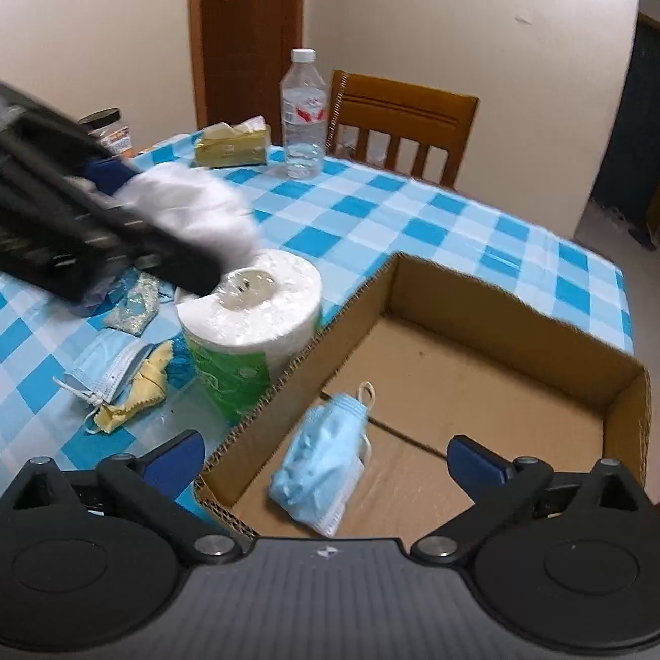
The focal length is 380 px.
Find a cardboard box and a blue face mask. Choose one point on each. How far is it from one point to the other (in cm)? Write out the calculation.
Cardboard box: pixel (454, 356), depth ≈ 32.3 cm
Blue face mask: pixel (316, 480), depth ≈ 21.4 cm
Difference in the image plane ≈ 13.8 cm
Depth difference = 32.3 − 21.4 = 10.9 cm
Distance = √(difference in the image plane² + depth difference²) = √(13.8² + 10.9²) = 17.6 cm
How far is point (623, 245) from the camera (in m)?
2.044
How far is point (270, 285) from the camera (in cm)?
24.6
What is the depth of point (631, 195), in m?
2.431
